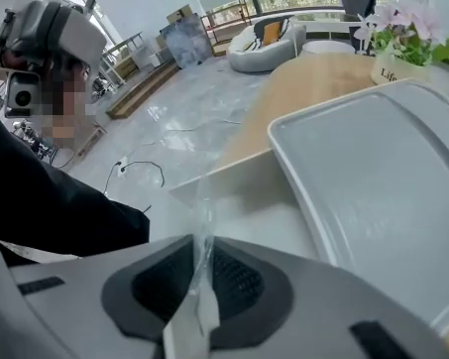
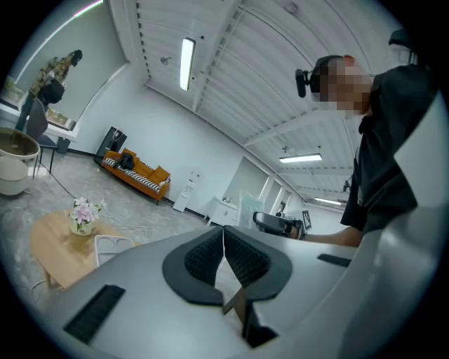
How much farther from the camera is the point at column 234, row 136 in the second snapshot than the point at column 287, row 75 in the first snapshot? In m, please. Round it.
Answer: 3.1 m.
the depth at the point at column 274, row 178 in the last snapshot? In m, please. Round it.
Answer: 4.3 m.
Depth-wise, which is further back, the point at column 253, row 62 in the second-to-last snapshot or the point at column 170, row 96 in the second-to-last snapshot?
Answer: The point at column 170, row 96 in the second-to-last snapshot.
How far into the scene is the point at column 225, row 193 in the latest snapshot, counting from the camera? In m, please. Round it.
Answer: 3.6 m.
